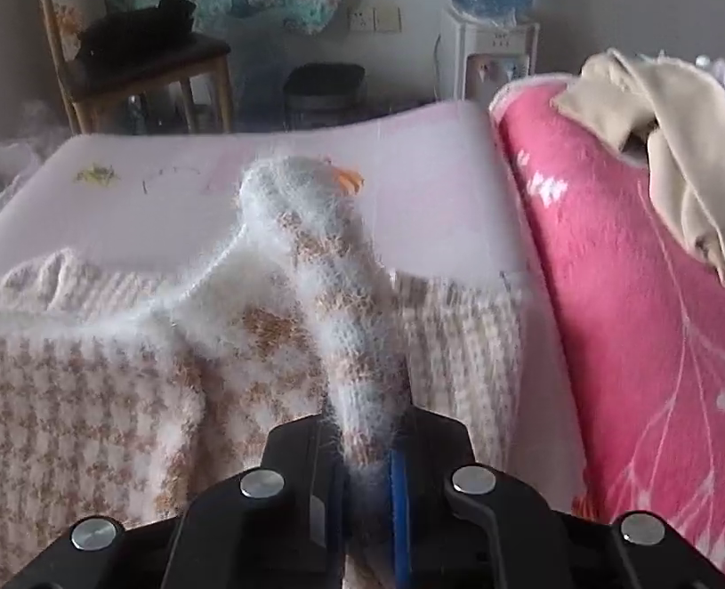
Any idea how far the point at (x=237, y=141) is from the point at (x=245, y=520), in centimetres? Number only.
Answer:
64.7
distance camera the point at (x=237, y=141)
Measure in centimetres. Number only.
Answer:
65.9
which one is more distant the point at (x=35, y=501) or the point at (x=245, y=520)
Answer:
point at (x=35, y=501)
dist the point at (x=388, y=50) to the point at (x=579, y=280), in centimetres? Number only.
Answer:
157.2
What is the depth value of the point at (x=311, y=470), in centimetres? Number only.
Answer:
8.0
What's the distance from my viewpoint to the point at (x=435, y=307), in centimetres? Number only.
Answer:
37.1
